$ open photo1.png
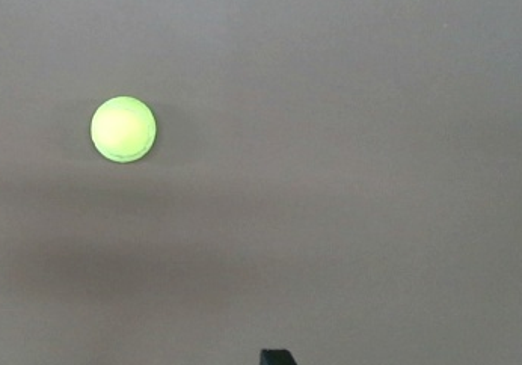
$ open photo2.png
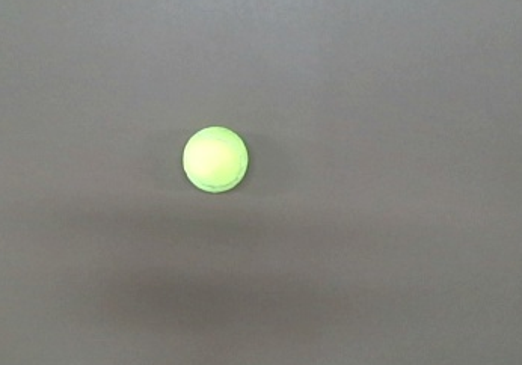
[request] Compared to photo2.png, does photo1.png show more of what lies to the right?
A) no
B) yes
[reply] B)
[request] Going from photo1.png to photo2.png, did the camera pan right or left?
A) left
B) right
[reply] A)
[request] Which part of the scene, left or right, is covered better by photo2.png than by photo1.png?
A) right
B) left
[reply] B)
